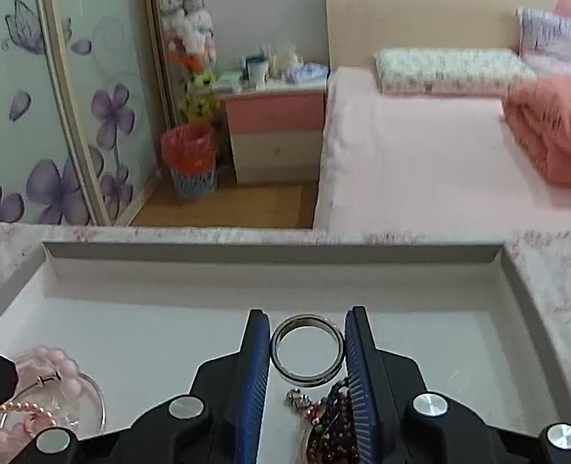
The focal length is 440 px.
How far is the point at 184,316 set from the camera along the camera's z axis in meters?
0.279

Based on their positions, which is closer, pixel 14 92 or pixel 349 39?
pixel 14 92

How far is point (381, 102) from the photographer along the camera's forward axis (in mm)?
1597

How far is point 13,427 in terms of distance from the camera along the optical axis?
0.625ft

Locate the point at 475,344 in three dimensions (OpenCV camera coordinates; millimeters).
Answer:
(108, 66, 232)

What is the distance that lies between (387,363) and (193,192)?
6.668ft

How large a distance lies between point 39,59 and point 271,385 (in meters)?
1.525

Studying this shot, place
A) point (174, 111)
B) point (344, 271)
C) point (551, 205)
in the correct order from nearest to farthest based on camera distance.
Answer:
point (344, 271) → point (551, 205) → point (174, 111)

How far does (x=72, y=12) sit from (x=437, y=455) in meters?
1.803

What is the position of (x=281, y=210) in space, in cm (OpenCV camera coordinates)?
(-1.6, -9.4, 191.2)

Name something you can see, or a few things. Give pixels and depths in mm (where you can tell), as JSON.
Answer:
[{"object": "silver ring", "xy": [307, 350]}, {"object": "tray", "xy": [274, 252], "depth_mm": 285}, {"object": "nightstand", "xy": [274, 134], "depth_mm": 1978}, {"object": "bed", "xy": [488, 148], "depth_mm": 1199}]

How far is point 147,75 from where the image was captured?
2083 mm

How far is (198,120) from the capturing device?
6.969 ft

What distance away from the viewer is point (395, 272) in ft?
0.897

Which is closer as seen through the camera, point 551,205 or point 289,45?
point 551,205

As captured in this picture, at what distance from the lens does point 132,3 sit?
6.086 ft

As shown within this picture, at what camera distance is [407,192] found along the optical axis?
1031 millimetres

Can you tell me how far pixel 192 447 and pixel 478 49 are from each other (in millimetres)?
2235
